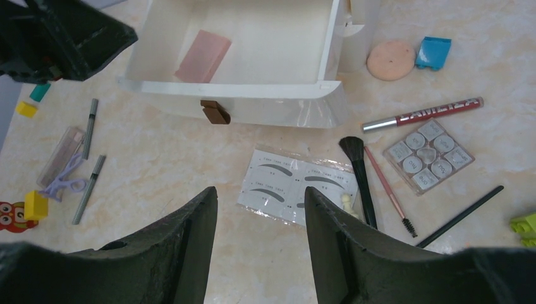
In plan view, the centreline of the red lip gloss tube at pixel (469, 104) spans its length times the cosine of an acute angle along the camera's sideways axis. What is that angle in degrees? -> 6 degrees.
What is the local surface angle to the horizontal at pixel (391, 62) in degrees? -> 6 degrees.
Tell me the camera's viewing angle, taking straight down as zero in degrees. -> 27 degrees.
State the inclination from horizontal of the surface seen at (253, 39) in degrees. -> 2 degrees.
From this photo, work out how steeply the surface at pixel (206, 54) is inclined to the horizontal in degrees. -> 3 degrees.
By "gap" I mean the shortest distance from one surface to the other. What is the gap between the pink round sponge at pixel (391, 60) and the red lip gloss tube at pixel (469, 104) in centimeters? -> 5 cm.
